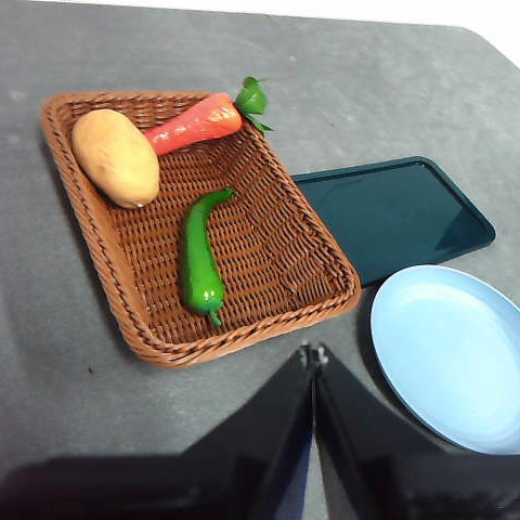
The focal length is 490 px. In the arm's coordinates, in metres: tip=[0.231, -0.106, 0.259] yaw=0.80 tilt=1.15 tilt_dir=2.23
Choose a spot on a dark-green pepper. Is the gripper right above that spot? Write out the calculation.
Dark-green pepper: at (199, 259)
Where the gripper would land: below the image
Error right in the image ≈ -0.039 m
Error up in the image ≈ 0.210 m
Image right, in the arm's axes = (cos(yaw), sin(yaw)) = (cos(0.80), sin(0.80)) = (0.697, 0.717)
Image up, in the arm's axes = (-sin(yaw), cos(yaw)) = (-0.717, 0.697)
Move = error right × image right + error up × image up = -0.039 × (0.697, 0.717) + 0.210 × (-0.717, 0.697) = (-0.178, 0.118) m
New position = tip + move = (0.231, -0.106) + (-0.178, 0.118) = (0.053, 0.012) m
Length of the move = √((-0.178)² + 0.118²) = 0.214 m
Lined up (within 0.02 m)? 0.214 ≥ 0.02, so no
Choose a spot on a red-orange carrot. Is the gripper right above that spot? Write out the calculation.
Red-orange carrot: at (194, 121)
Where the gripper would land: below the image
Error right in the image ≈ -0.072 m
Error up in the image ≈ 0.363 m
Image right, in the arm's axes = (cos(yaw), sin(yaw)) = (cos(0.80), sin(0.80)) = (0.697, 0.717)
Image up, in the arm's axes = (-sin(yaw), cos(yaw)) = (-0.717, 0.697)
Move = error right × image right + error up × image up = -0.072 × (0.697, 0.717) + 0.363 × (-0.717, 0.697) = (-0.310, 0.201) m
New position = tip + move = (0.231, -0.106) + (-0.310, 0.201) = (-0.079, 0.095) m
Length of the move = √((-0.310)² + 0.201²) = 0.369 m
Lined up (within 0.02 m)? 0.369 ≥ 0.02, so no
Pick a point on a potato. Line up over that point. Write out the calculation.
Potato: at (116, 157)
Where the gripper would land: below the image
Error right in the image ≈ -0.122 m
Error up in the image ≈ 0.273 m
Image right, in the arm's axes = (cos(yaw), sin(yaw)) = (cos(0.80), sin(0.80)) = (0.697, 0.717)
Image up, in the arm's axes = (-sin(yaw), cos(yaw)) = (-0.717, 0.697)
Move = error right × image right + error up × image up = -0.122 × (0.697, 0.717) + 0.273 × (-0.717, 0.697) = (-0.281, 0.103) m
New position = tip + move = (0.231, -0.106) + (-0.281, 0.103) = (-0.050, -0.003) m
Length of the move = √((-0.281)² + 0.103²) = 0.299 m
Lined up already (within 0.02 m)? 0.299 ≥ 0.02, so no
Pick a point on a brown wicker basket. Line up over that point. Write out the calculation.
Brown wicker basket: at (125, 294)
Where the gripper would land: below the image
Error right in the image ≈ -0.083 m
Error up in the image ≈ 0.147 m
Image right, in the arm's axes = (cos(yaw), sin(yaw)) = (cos(0.80), sin(0.80)) = (0.697, 0.717)
Image up, in the arm's axes = (-sin(yaw), cos(yaw)) = (-0.717, 0.697)
Move = error right × image right + error up × image up = -0.083 × (0.697, 0.717) + 0.147 × (-0.717, 0.697) = (-0.163, 0.043) m
New position = tip + move = (0.231, -0.106) + (-0.163, 0.043) = (0.068, -0.063) m
Length of the move = √((-0.163)² + 0.043²) = 0.169 m
Lined up already (within 0.02 m)? 0.169 ≥ 0.02, so no
